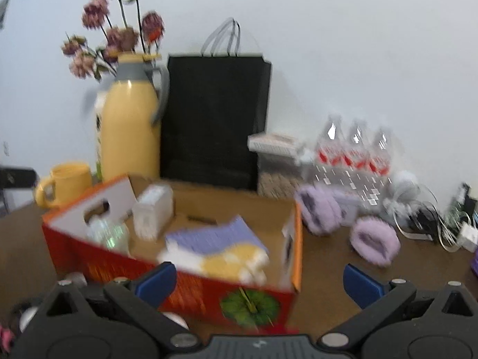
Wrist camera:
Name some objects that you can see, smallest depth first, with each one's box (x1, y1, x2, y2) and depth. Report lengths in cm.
- white small box: [133, 184, 173, 241]; 36.2 cm
- purple fluffy band: [350, 217, 400, 266]; 40.0 cm
- yellow mug: [35, 162, 92, 208]; 40.1 cm
- dried flower: [142, 11, 164, 44]; 41.9 cm
- dried flower: [106, 26, 139, 52]; 43.1 cm
- dried flower: [101, 46, 119, 63]; 43.9 cm
- yellow thermos jug: [100, 53, 169, 181]; 44.0 cm
- red cardboard box: [43, 176, 302, 328]; 44.3 cm
- dried flower: [69, 50, 95, 78]; 44.7 cm
- dried flower: [61, 39, 81, 56]; 47.7 cm
- white small box: [247, 133, 304, 158]; 49.1 cm
- black paper bag: [161, 55, 271, 190]; 53.6 cm
- clear plastic bottle: [369, 128, 391, 176]; 55.1 cm
- clear plastic bottle: [343, 121, 369, 170]; 56.1 cm
- clear plastic bottle: [316, 114, 343, 166]; 57.3 cm

